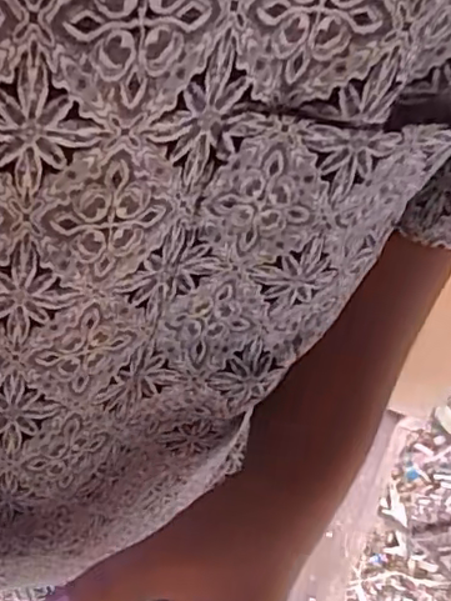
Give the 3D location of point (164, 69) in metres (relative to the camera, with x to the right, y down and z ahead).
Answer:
(-0.016, -0.051, 0.181)

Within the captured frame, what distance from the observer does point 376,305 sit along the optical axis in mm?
345

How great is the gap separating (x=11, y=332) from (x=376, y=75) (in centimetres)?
12.8

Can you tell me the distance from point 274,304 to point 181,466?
11.7 centimetres

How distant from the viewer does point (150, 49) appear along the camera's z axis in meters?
0.176

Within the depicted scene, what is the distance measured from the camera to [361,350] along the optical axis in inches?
13.37

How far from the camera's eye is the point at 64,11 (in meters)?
0.169

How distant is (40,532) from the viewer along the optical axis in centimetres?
29.8

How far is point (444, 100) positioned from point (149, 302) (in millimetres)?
109

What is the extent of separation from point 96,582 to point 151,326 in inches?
4.26

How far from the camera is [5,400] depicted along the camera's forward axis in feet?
0.795

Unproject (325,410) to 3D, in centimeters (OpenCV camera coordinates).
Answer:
(4.5, 5.3, 32.9)

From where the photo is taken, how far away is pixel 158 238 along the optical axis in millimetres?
217

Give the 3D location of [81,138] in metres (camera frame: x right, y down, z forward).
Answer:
(-0.037, -0.039, 0.189)

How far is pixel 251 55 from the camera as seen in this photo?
0.193 metres

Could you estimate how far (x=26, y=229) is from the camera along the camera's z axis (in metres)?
0.204

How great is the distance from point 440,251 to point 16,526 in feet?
0.759
